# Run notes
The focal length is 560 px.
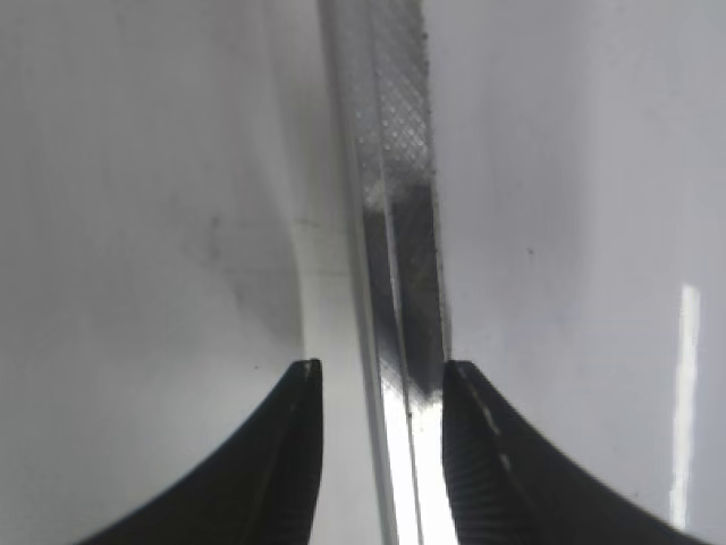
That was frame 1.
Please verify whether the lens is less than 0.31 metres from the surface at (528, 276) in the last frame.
yes
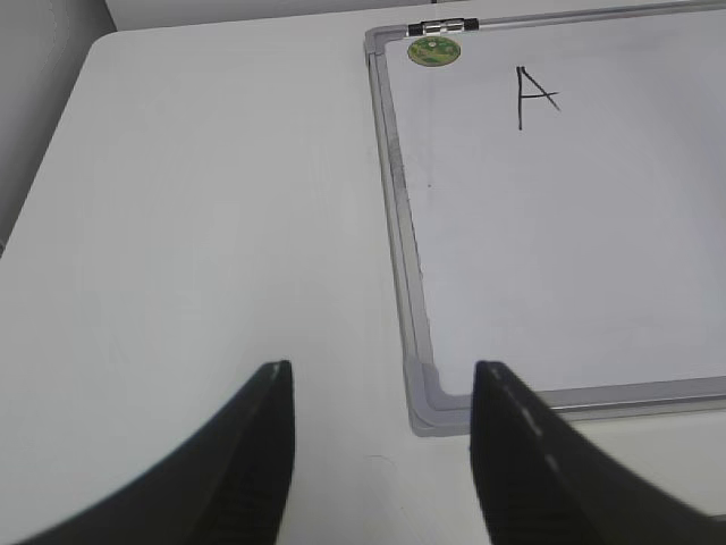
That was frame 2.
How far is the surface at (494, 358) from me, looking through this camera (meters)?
0.37
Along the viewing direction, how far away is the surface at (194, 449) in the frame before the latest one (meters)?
0.13
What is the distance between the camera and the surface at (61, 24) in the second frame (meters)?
0.65
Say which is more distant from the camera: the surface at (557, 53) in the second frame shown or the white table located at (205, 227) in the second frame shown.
surface at (557, 53) in the second frame shown
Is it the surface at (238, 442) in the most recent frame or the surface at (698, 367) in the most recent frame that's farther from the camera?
surface at (698, 367) in the most recent frame
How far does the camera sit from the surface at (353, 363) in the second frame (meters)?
0.38
